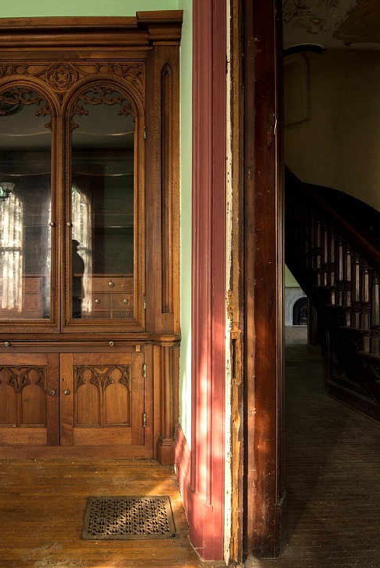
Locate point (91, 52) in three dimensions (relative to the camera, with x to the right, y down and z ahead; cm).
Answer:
(-60, -141, 267)

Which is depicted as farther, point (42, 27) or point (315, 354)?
point (315, 354)

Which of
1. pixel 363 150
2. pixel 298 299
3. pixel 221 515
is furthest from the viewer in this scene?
pixel 298 299

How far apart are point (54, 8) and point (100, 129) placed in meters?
0.76

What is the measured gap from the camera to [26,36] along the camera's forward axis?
102 inches

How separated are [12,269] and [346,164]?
4790mm

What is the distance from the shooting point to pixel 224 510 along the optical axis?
69.2 inches

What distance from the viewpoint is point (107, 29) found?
263cm

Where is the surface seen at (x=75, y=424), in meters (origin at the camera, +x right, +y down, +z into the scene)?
(-0.69, 0.84, 2.69)

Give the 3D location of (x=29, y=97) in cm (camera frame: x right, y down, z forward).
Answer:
(-98, -115, 268)

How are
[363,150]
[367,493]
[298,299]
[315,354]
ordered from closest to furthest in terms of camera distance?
[367,493] → [363,150] → [315,354] → [298,299]

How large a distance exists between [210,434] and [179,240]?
3.99 ft

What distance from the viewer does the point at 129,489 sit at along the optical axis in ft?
7.58

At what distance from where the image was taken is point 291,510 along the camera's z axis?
2.17 meters

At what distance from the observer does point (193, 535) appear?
1851 millimetres

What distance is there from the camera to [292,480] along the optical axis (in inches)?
98.8

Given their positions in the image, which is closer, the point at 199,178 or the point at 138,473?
the point at 199,178

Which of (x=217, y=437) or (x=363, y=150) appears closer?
(x=217, y=437)

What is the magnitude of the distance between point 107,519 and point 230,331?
1.05m

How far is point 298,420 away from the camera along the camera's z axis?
361 cm

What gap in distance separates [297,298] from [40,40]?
807 centimetres

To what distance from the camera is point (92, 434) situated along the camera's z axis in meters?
2.68

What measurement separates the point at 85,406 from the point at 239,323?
54.5 inches
